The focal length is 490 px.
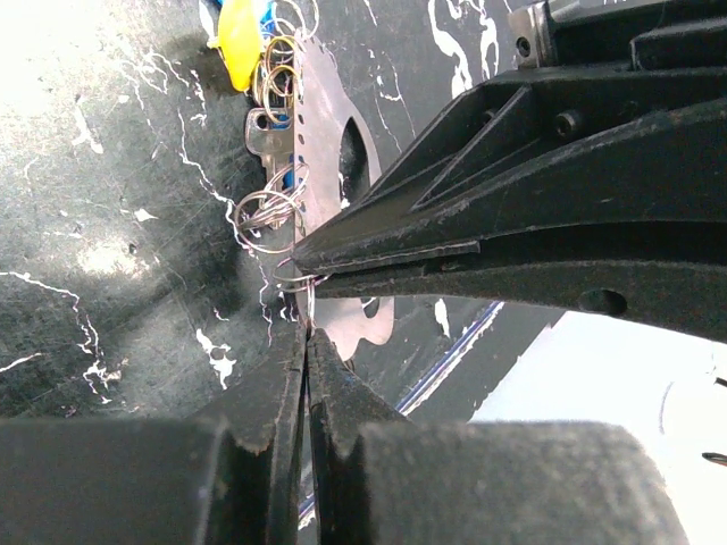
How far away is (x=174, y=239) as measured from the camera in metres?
0.190

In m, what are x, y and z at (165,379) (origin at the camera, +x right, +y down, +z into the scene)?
(-0.081, 0.044, 0.192)

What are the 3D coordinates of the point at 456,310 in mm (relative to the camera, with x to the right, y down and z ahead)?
(60, 25, 331)

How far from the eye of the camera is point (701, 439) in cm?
65.2

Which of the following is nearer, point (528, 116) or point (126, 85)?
point (528, 116)

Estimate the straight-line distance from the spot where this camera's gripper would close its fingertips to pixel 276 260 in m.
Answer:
0.084

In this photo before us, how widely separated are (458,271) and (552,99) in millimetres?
51

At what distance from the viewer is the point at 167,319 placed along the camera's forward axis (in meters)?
0.191

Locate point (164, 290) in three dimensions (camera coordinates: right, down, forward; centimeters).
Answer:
(-8.0, 0.7, 18.9)

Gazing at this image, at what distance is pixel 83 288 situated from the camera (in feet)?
0.549

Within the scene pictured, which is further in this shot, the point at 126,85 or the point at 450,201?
the point at 126,85

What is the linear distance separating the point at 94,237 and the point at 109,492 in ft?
0.538

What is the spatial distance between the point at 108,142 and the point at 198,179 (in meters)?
0.037

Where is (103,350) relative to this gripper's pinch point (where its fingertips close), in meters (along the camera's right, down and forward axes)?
(-0.079, 0.010, 0.026)

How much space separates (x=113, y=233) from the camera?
0.568ft

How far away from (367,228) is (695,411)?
688 millimetres

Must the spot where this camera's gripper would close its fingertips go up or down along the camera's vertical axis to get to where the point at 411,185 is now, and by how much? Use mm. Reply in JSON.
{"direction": "up", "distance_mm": 45}

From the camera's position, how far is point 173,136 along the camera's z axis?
0.611ft

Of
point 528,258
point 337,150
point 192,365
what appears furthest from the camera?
point 337,150

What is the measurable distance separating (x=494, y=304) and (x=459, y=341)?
1.77 inches

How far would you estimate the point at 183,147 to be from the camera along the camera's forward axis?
19.0 cm

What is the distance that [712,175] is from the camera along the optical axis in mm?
90

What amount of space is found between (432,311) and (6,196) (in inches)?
9.26

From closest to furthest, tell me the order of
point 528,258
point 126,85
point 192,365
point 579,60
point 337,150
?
point 528,258 → point 579,60 → point 126,85 → point 192,365 → point 337,150

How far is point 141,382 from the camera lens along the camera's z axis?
18.5 centimetres

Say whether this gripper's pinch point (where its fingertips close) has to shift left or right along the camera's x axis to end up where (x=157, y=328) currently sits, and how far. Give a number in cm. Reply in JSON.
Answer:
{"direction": "left", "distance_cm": 6.4}

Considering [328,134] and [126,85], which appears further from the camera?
[328,134]
